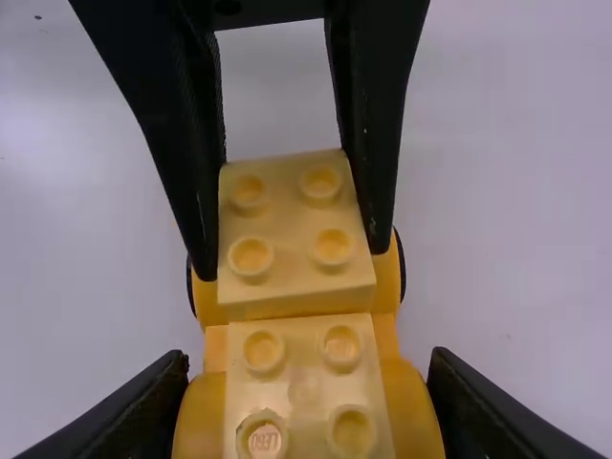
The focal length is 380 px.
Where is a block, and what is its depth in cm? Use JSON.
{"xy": [304, 392], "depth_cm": 7.1}
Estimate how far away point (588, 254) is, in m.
0.141
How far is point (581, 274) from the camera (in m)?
0.135
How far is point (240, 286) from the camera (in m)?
0.079
